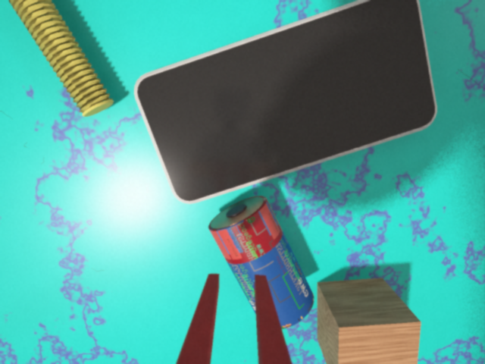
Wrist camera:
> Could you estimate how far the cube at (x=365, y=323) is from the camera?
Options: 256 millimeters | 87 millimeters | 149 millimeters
149 millimeters
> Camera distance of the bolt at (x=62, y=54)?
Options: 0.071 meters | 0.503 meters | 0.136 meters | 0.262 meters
0.136 meters
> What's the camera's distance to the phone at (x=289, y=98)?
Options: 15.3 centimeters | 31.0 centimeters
15.3 centimeters
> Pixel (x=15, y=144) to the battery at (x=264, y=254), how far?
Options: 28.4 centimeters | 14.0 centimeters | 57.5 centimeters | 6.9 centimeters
14.0 centimeters
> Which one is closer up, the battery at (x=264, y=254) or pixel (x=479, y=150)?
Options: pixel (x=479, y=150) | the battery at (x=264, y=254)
the battery at (x=264, y=254)
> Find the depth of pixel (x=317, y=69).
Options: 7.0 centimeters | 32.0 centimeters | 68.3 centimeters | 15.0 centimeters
15.0 centimeters
